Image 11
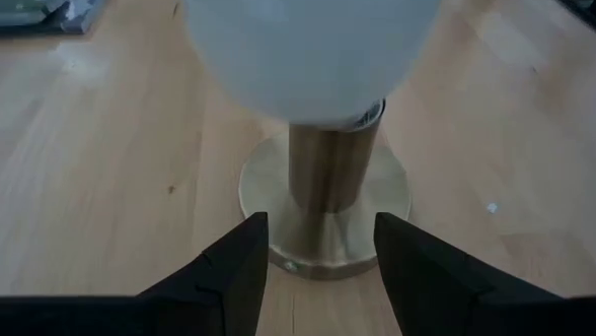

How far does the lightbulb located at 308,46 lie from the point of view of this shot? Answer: 3 inches.
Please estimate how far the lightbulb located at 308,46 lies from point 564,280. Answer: 7 inches.
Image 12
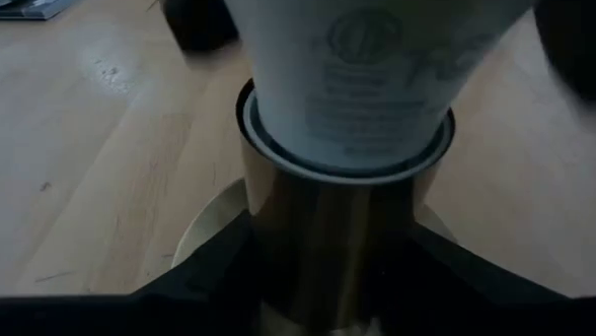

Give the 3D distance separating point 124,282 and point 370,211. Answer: 4 inches.
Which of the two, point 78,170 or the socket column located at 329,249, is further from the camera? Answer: Point 78,170.
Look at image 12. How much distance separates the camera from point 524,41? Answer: 9 inches.
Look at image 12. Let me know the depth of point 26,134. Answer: 7 inches.
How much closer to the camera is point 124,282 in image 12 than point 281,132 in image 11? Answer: 5 inches.
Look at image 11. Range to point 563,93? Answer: 10 inches.
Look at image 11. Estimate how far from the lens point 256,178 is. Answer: 8 inches.
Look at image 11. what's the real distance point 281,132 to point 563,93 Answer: 9 inches.
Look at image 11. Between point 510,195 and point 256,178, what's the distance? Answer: 6 inches.
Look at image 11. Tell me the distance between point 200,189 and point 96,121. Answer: 4 inches.
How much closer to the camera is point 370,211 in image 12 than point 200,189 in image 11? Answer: 5 inches.
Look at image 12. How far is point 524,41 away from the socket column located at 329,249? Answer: 10 inches.
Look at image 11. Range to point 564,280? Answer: 7 inches.
